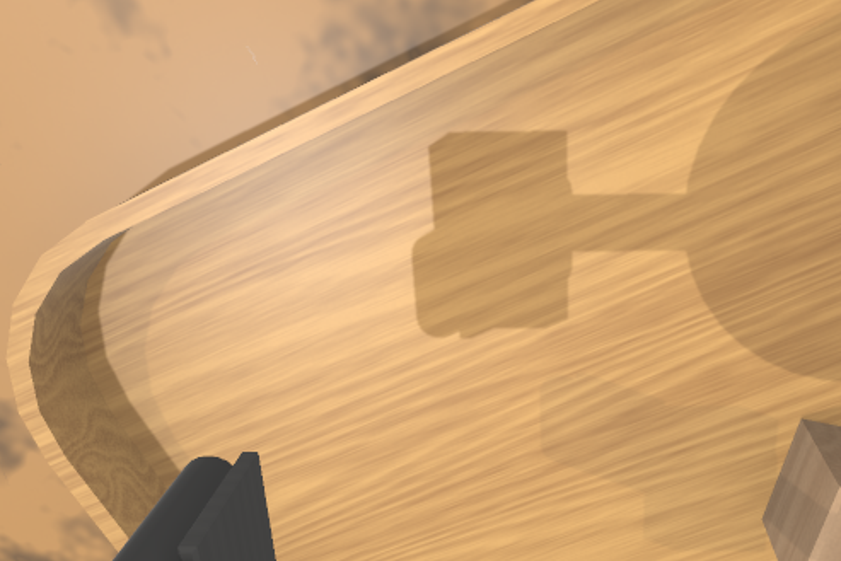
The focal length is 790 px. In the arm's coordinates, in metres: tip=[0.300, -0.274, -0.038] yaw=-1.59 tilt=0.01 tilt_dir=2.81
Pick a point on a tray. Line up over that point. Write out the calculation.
Tray: at (609, 311)
Going straight down, the gripper lands at: (556, 337)
Error right in the picture ≈ 0.011 m
Error up in the picture ≈ 0.006 m
Picture right, in the arm's axes = (cos(yaw), sin(yaw)) = (cos(-1.59), sin(-1.59)) = (-0.019, -1.000)
Picture up, in the arm's axes = (-sin(yaw), cos(yaw)) = (1.000, -0.019)
Move = error right × picture right + error up × picture up = 0.011 × (-0.019, -1.000) + 0.006 × (1.000, -0.019) = (0.006, -0.011) m
New position = tip + move = (0.300, -0.274) + (0.006, -0.011) = (0.306, -0.285) m
Distance to move = √(0.006² + (-0.011)²) = 0.013 m
Lined up before moving (within 0.02 m)? 0.013 < 0.02, so yes
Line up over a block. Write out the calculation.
Block: at (823, 507)
Going straight down, the gripper lands at: (556, 337)
Error right in the picture ≈ 0.050 m
Error up in the picture ≈ -0.024 m
Picture right, in the arm's axes = (cos(yaw), sin(yaw)) = (cos(-1.59), sin(-1.59)) = (-0.019, -1.000)
Picture up, in the arm's axes = (-sin(yaw), cos(yaw)) = (1.000, -0.019)
Move = error right × picture right + error up × picture up = 0.050 × (-0.019, -1.000) + (-0.024) × (1.000, -0.019) = (-0.025, -0.050) m
New position = tip + move = (0.300, -0.274) + (-0.025, -0.050) = (0.275, -0.324) m
Distance to move = √((-0.025)² + (-0.050)²) = 0.056 m
Lined up before moving (within 0.02 m)? 0.056 ≥ 0.02, so no
